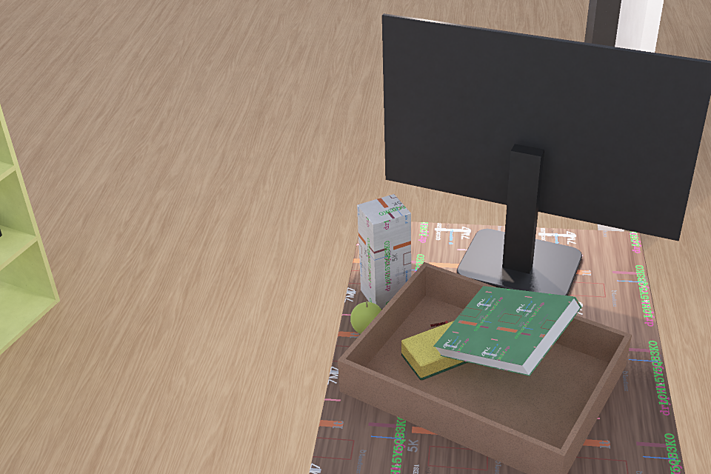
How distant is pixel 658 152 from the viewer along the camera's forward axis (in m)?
1.586

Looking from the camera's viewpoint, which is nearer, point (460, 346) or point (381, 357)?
point (460, 346)

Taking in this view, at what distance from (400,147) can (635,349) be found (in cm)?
57.3

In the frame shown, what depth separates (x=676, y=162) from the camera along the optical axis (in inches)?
62.33

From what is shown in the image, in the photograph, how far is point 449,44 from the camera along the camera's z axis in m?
1.628

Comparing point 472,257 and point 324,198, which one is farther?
point 324,198

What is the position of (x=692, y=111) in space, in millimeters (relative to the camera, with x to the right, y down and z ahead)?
(549, -204, 1519)

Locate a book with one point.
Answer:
(508, 329)

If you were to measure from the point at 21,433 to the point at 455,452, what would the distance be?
1.674m

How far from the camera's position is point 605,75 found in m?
1.545

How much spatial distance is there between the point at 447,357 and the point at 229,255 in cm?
185.3

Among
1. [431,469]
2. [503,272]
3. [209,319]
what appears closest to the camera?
[431,469]

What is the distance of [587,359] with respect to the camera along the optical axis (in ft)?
5.371

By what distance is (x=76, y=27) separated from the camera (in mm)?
4936

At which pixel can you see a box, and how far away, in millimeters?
(384, 248), 1681 millimeters

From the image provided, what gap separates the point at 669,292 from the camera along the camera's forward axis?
3.086 m

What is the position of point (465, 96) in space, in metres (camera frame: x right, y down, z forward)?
(0.198, -0.252, 1.676)

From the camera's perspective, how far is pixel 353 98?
13.816 feet

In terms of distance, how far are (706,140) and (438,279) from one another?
248.1 centimetres
